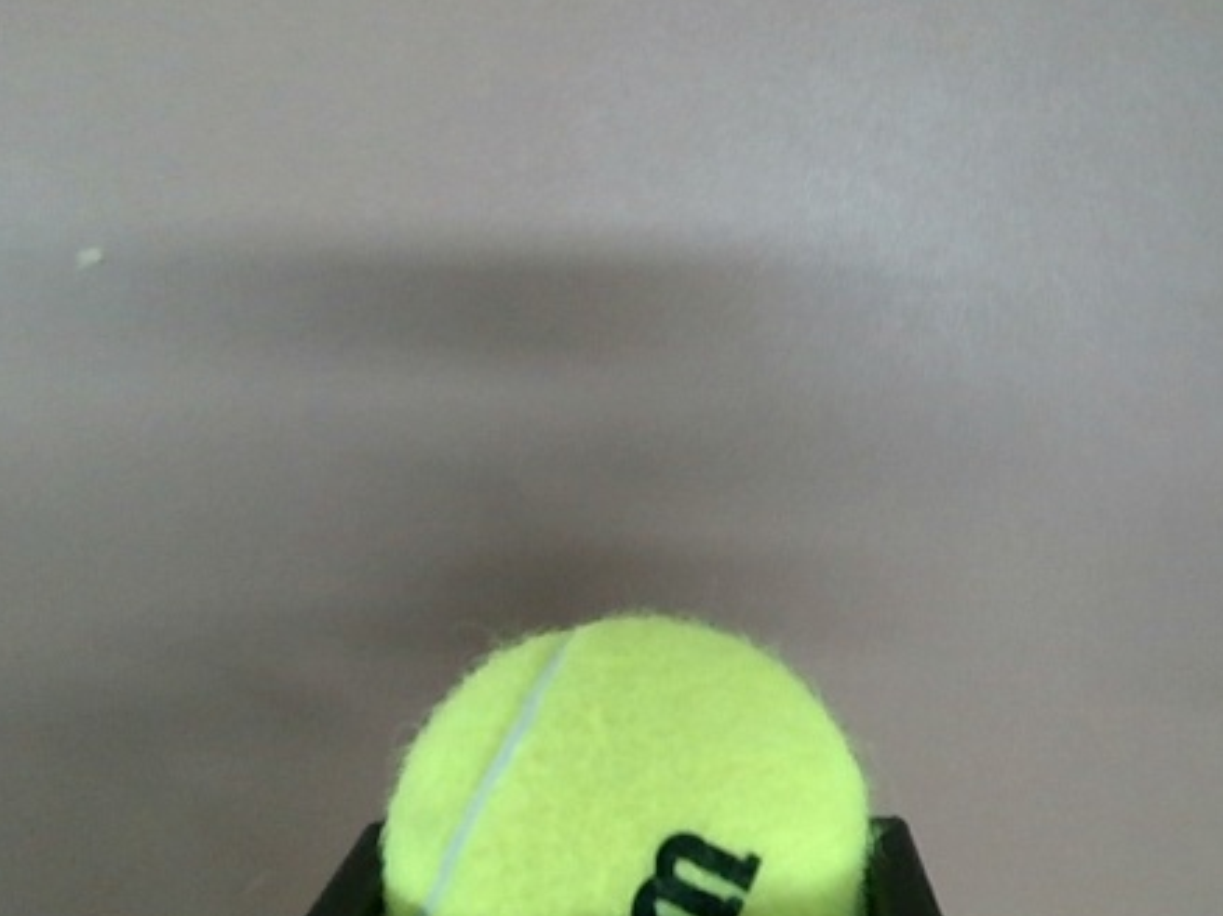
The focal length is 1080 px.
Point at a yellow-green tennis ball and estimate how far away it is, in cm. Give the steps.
Position in the image: (629, 816)
Edges: (383, 876), (861, 876)
Size in the image = 861 - 383 = 478 px
Real size ≈ 5.6 cm
Depth = focal length * real size / size in the image = 1080 * 5.6 / 478 = 12.7 cm
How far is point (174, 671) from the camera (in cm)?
33.2
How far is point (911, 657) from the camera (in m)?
0.33
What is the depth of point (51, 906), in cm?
34.6
